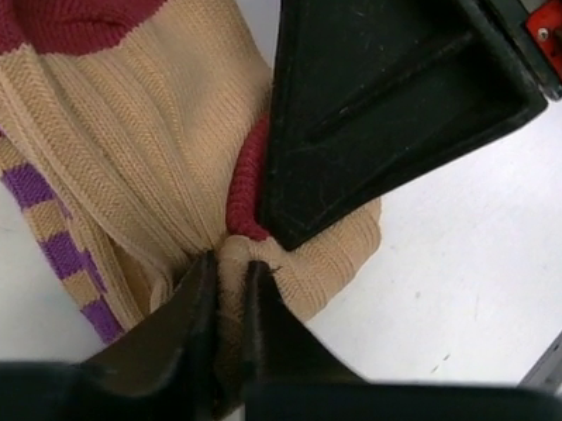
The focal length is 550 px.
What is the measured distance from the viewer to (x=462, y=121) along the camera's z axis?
13.6 centimetres

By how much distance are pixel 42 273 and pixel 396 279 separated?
4.95 inches

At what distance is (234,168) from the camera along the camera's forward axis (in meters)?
0.158

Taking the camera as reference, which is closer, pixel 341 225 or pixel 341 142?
pixel 341 142

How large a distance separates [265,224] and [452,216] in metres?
0.107

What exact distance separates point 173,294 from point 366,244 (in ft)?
0.257

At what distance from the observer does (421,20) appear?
125 millimetres

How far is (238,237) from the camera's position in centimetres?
15.4

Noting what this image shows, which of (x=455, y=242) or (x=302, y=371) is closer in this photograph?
(x=302, y=371)

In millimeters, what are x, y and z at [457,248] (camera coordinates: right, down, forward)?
(72, 16, 230)

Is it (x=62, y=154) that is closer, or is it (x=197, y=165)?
(x=62, y=154)

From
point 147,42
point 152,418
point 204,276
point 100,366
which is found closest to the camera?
point 152,418

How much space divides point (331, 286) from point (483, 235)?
103 mm

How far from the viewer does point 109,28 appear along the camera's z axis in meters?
0.147

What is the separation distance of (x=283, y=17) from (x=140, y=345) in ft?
0.275

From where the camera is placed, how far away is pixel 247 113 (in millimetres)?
160

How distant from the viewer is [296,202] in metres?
0.154

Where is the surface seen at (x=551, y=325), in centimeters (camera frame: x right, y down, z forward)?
(12.2, 5.2, 25.4)

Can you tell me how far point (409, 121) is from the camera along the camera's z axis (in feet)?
0.459

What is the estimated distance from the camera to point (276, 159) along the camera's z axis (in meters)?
0.149

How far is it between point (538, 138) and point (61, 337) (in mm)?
234

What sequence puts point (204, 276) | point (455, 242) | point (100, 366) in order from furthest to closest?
point (455, 242)
point (204, 276)
point (100, 366)

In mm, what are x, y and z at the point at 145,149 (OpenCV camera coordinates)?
(-36, -16, 143)
